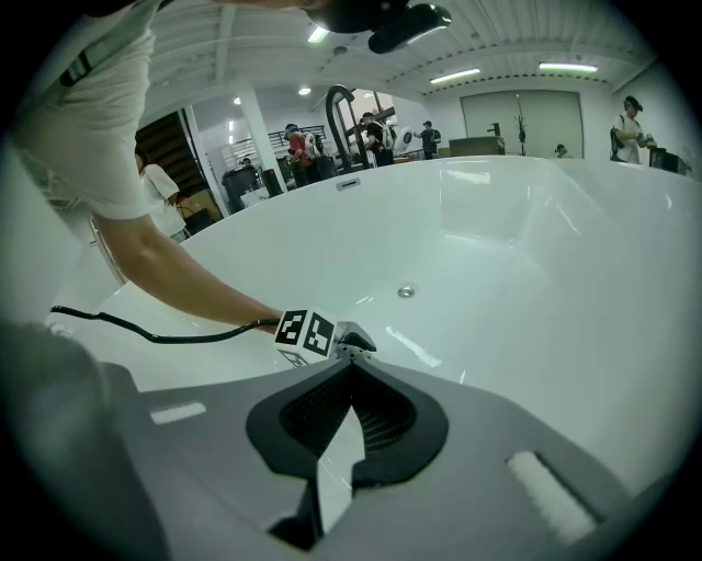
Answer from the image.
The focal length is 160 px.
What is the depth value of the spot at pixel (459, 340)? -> 409 millimeters
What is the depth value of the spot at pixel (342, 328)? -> 303 millimeters
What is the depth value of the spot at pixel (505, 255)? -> 605 millimeters
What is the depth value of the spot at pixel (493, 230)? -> 694 millimeters
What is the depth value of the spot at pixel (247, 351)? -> 468 millimeters
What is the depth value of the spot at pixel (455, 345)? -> 400 millimeters
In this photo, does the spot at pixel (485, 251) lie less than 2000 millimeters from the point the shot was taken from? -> yes
